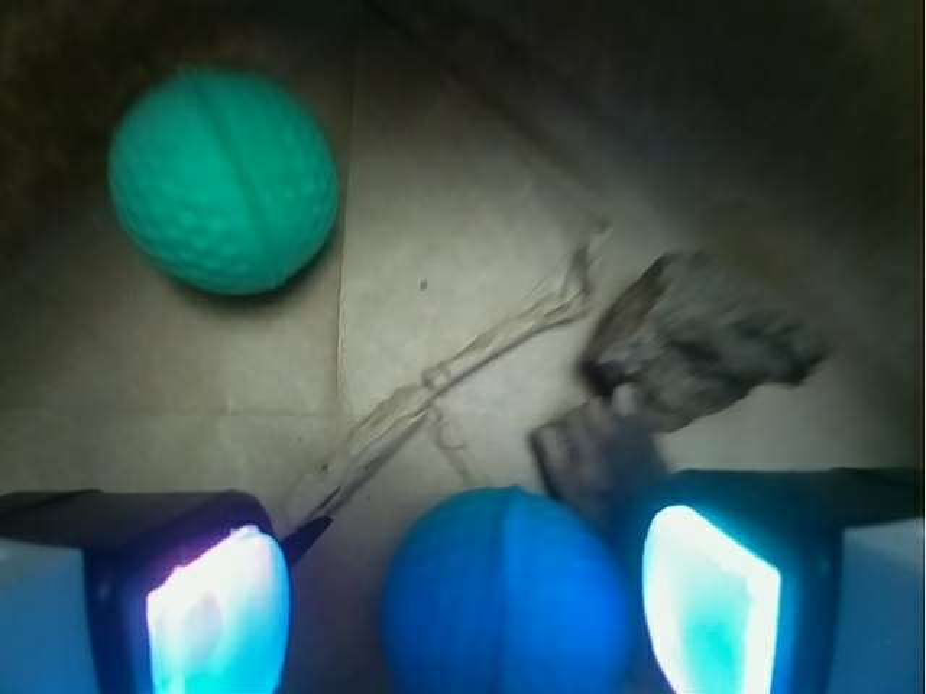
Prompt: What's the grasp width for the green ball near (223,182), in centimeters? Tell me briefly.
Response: Looks like 3.8 cm.

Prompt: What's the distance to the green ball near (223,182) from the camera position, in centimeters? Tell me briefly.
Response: 7.4 cm.

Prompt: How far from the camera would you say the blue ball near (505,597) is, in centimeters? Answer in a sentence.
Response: The blue ball near (505,597) sits about 6.4 cm away.

